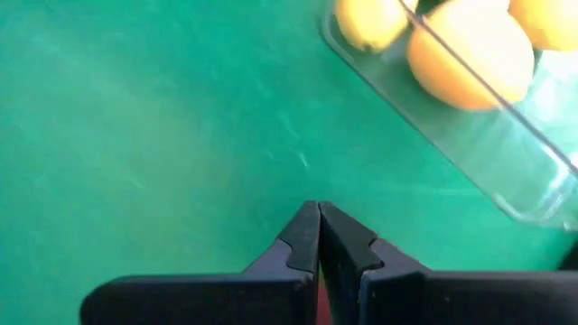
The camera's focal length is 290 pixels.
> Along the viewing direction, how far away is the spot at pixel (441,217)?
approx. 20.9 cm
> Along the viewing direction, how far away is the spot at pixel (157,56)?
approx. 20.3 cm
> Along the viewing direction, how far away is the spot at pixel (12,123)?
approx. 18.9 cm
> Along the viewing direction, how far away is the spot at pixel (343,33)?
approx. 20.0 cm
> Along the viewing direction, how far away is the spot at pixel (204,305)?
approx. 3.4 cm
